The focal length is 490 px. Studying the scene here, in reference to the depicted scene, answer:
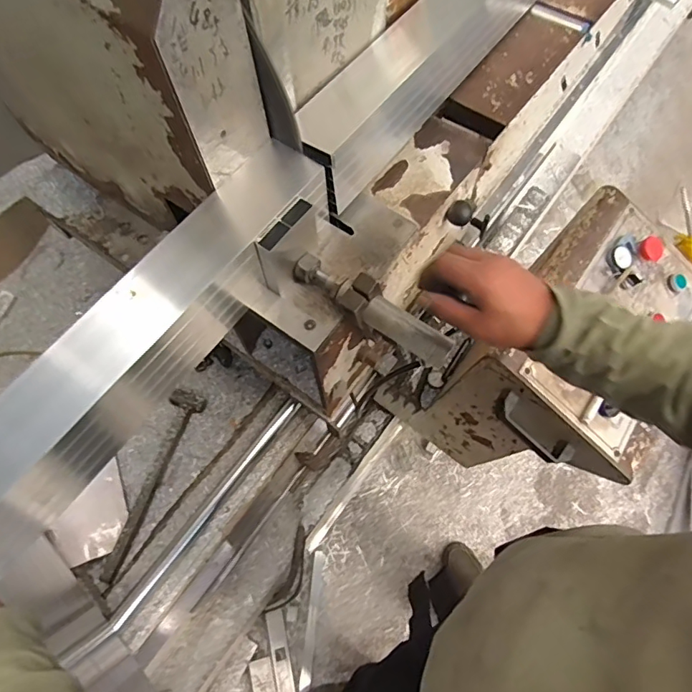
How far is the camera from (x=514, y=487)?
1380mm

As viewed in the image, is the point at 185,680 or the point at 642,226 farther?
the point at 185,680

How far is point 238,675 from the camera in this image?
3.845ft

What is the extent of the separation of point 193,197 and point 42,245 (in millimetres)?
1246

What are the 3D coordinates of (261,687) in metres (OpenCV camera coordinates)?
(-0.199, 0.812, 1.160)

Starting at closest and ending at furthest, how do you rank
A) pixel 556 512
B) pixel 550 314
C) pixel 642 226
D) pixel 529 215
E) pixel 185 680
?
pixel 550 314 → pixel 642 226 → pixel 185 680 → pixel 529 215 → pixel 556 512

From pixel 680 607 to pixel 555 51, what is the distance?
848mm

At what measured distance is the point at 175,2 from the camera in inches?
15.61

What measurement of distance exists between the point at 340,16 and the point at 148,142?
27.0cm

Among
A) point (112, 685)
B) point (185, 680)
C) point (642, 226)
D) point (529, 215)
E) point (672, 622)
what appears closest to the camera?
point (672, 622)

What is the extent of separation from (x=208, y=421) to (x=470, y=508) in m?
0.78

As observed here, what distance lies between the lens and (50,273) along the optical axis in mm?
1593

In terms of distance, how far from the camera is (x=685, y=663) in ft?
0.69

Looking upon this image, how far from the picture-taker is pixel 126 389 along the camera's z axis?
1.27 meters

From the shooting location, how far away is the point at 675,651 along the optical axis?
0.712 ft

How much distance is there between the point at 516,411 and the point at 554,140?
1.24 metres

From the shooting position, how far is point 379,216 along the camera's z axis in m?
0.67

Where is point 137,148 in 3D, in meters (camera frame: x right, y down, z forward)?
(-0.255, -0.241, 0.606)

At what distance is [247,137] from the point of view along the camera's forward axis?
56.0 cm

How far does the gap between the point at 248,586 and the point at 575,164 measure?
5.152 ft

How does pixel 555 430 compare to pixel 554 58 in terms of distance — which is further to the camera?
pixel 554 58

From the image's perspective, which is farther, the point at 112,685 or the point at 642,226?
the point at 642,226

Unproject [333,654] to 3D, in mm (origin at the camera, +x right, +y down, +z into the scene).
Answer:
(-31, 775, 1221)
